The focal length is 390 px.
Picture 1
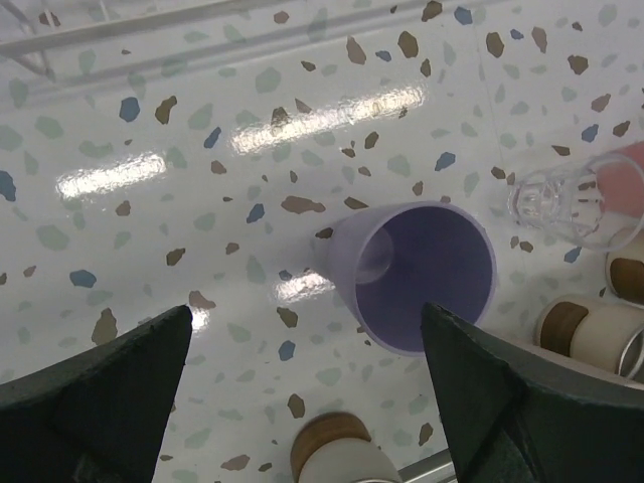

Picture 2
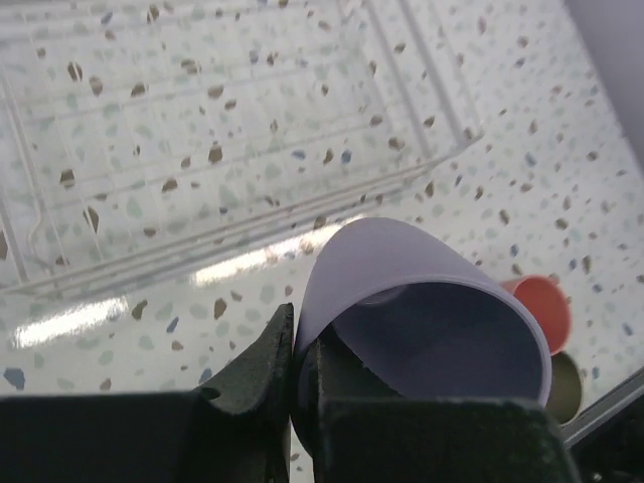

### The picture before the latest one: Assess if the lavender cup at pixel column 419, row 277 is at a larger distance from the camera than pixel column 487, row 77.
No.

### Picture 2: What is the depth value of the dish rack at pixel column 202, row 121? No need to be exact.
42 cm.

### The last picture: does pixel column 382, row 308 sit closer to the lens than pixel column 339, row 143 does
Yes.

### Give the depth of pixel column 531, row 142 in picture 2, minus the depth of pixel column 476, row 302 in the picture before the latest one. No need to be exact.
35 cm.

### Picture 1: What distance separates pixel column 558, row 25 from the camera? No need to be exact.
31 cm.

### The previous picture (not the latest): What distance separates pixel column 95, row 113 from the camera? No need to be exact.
25 cm.

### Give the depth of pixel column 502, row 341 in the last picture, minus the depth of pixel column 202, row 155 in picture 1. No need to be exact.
-12 cm.

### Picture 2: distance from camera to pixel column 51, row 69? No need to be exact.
38 cm.

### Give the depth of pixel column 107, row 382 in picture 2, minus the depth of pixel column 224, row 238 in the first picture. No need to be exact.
8 cm.

